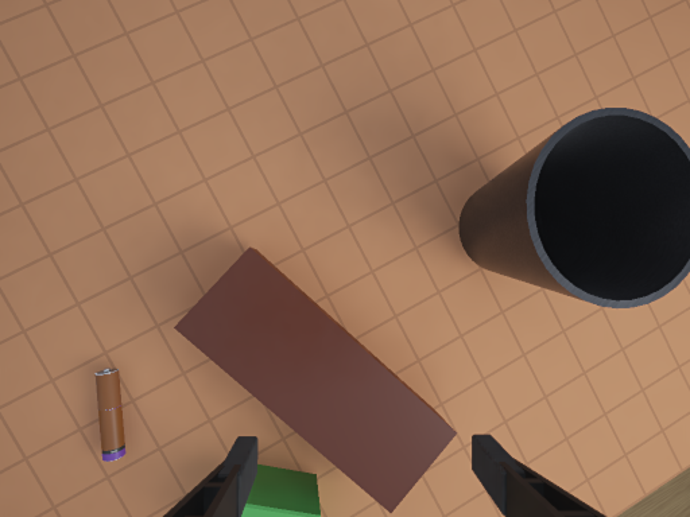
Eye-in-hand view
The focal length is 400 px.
Does the camera see the surface at x=675, y=434 from a shorter distance than the battery located at x=111, y=414? Write 1 for yes and 0 for no. 0
How far away from the viewer does the block located at x=317, y=378 sit? approximately 19.1 cm
distance camera the surface at x=527, y=212 approximately 14.8 cm
The cup located at x=589, y=212 — depth? approximately 20.7 cm
Which is the far one, the surface at x=353, y=469 or the surface at x=392, y=199? the surface at x=392, y=199
does the surface at x=59, y=212 exceed 40 cm in distance from the camera
Write 1 for yes and 0 for no. 0
Camera distance of the surface at x=619, y=409? approximately 24.8 cm
Can you estimate how far the cup located at x=589, y=212 is from the block located at x=317, y=378? approximately 16.1 cm
